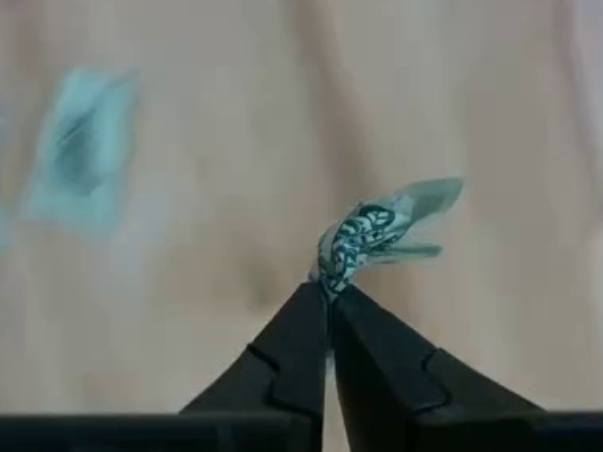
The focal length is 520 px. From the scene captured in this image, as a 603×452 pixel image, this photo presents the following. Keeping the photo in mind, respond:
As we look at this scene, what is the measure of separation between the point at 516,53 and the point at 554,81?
20 millimetres

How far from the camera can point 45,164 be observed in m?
0.200

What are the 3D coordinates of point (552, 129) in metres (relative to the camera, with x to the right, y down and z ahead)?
(0.104, -0.040, 0.216)

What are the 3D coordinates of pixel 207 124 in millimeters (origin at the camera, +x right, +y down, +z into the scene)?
(-38, -41, 207)

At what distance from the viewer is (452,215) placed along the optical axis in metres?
0.214

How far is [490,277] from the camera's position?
0.216 m

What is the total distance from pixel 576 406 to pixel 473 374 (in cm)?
18.7

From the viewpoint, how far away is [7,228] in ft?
0.663

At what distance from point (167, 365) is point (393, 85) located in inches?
5.75

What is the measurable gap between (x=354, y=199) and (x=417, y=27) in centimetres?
7.5

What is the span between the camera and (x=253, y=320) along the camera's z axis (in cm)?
21.0

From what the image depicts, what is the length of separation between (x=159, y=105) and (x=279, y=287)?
87 mm

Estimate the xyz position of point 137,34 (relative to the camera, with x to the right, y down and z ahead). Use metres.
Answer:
(-0.065, -0.077, 0.204)

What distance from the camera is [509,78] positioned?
21.4cm

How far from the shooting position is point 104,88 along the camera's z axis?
200 millimetres

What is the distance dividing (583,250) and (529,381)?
0.059 m

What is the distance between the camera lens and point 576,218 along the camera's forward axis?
0.218 m

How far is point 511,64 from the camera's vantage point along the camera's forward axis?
8.44 inches
